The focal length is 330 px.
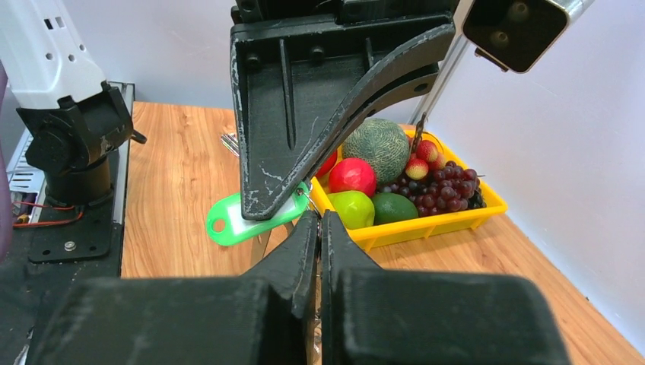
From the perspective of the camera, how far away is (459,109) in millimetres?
834

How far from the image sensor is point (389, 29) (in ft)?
0.462

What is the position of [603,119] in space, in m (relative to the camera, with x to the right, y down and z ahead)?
(0.494, -0.107, 0.561)

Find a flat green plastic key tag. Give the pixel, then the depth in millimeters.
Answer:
(232, 220), 142 millimeters

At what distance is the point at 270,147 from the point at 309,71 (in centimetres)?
4.1

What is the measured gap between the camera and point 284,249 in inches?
3.85

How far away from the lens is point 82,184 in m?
0.365

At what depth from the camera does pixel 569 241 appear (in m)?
0.610

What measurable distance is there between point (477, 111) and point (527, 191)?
22.4 cm

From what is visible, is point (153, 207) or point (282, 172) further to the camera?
point (153, 207)

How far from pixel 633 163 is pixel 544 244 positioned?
0.676ft

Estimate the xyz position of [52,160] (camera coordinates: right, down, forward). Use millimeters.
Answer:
(-264, -20, 320)

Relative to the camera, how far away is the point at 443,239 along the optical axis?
56.6 cm

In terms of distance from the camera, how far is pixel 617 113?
0.546 m

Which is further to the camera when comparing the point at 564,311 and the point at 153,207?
the point at 564,311

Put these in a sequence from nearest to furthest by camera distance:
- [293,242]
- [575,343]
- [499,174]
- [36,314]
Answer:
[293,242], [36,314], [575,343], [499,174]

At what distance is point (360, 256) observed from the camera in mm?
91

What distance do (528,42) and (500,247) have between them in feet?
1.770
